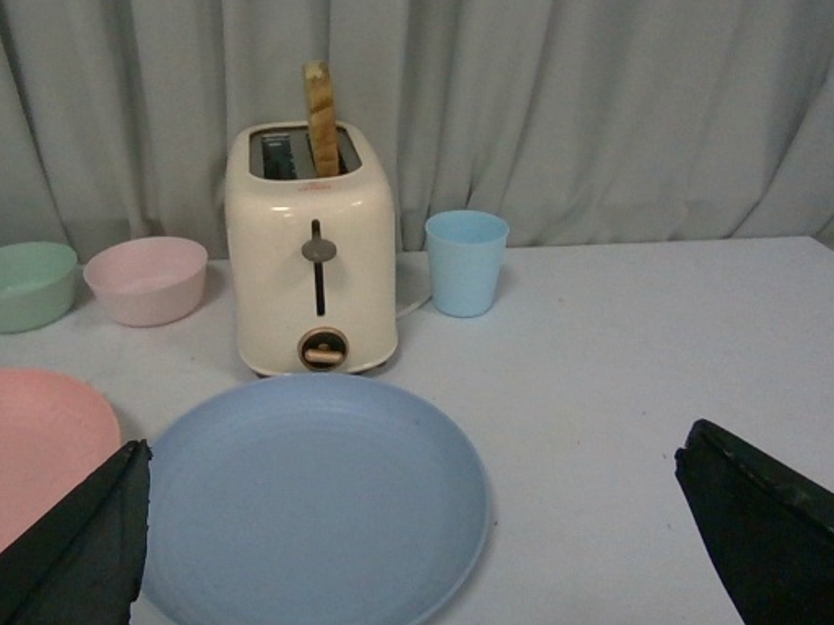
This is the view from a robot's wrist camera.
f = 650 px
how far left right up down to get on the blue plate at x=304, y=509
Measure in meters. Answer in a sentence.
In the wrist camera view, aligning the jaws with the blue plate at x=304, y=509 takes a move of 0.029 metres to the left and 0.255 metres down.
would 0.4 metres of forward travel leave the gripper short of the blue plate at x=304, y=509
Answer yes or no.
No
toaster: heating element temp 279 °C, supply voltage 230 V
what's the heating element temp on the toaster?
279 °C
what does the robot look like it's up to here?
It's probably about to take the bread out of the toaster and put it on a plate.
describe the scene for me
A cream toaster with a slice of bread sticking out stands on a white table in front of a grey curtain. Around it are a blue plate, a pink plate, a green bowl, a pink bowl and a light blue cup. Two dark gripper fingers show at the left and right edges.
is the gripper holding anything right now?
No, there's nothing between its fingers.
